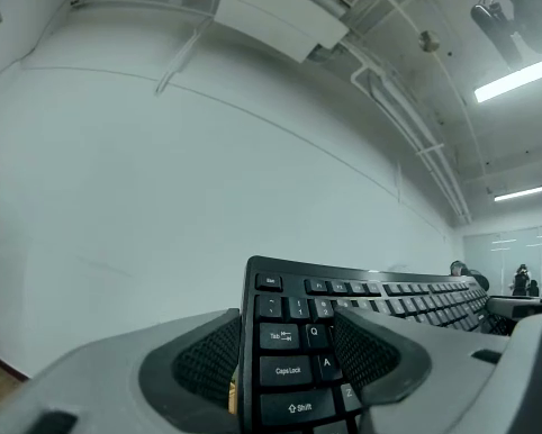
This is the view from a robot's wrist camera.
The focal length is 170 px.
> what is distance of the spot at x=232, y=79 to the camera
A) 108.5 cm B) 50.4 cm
A) 108.5 cm
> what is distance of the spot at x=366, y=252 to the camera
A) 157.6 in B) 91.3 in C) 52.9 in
C) 52.9 in
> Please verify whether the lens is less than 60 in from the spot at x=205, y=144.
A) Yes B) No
A) Yes
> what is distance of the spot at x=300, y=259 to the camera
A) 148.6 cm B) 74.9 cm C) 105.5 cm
C) 105.5 cm
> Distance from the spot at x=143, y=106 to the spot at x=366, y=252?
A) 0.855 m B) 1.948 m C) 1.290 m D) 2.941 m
B) 1.948 m
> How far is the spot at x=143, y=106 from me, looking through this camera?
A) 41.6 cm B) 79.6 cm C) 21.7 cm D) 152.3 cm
B) 79.6 cm
